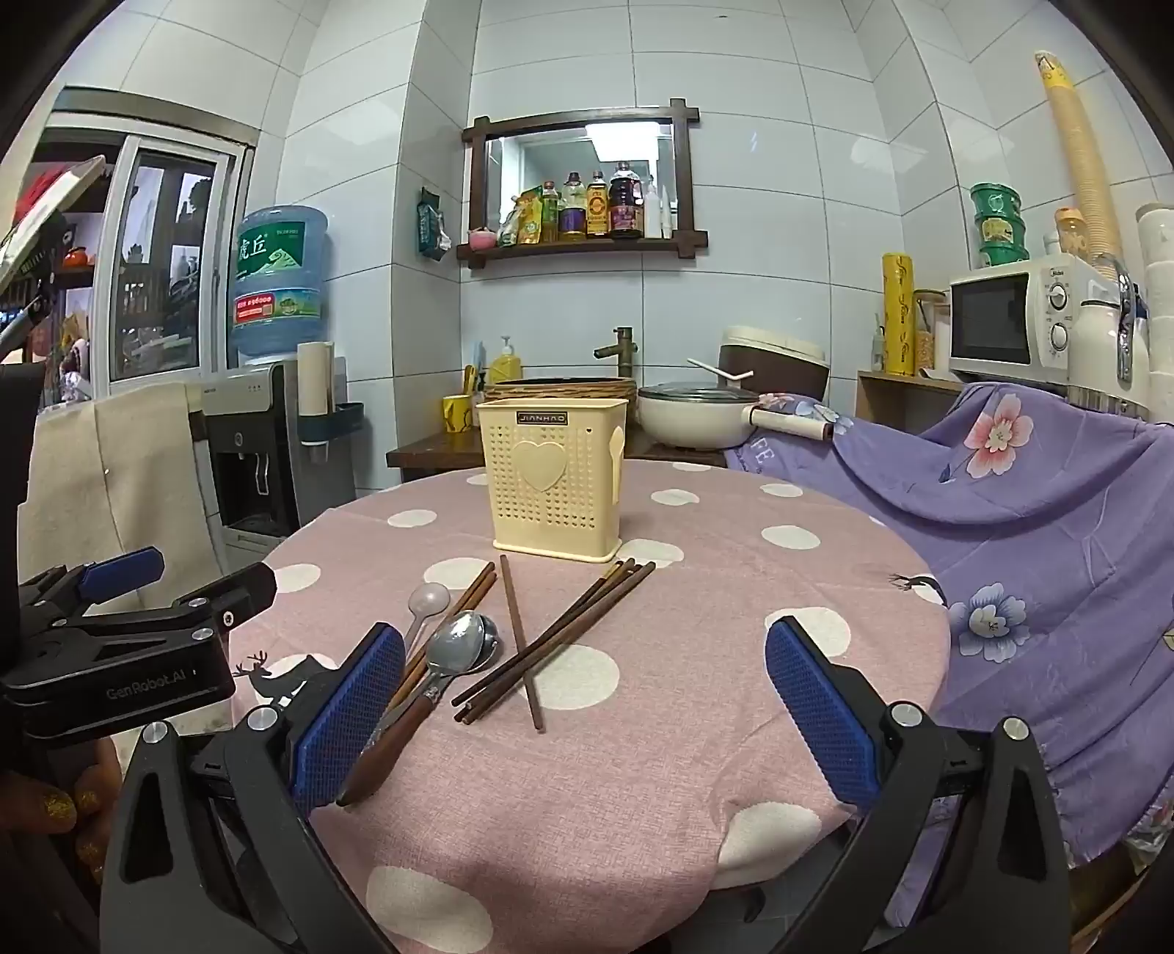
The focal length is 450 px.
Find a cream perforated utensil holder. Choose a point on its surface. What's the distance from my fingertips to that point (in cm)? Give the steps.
Where the fingertips would meet: at (590, 618), depth: about 12.9 cm
Cream perforated utensil holder: at (552, 452), depth: about 42.5 cm
Forward = object depth - fingertip depth = 42.5 - 12.9 = 29.6 cm
Right of the fingertips: about -3.4 cm
Down from the fingertips: about -7.6 cm
Straight-line distance = sqrt(forward^2 + right^2 + down^2) = sqrt(29.6^2 + (-3.4)^2 + (-7.6)^2) = 30.7 cm
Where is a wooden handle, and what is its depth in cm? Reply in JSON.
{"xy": [376, 763], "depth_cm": 18.9}
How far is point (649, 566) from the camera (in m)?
0.424
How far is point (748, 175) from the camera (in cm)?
108.1
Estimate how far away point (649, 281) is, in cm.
124.4
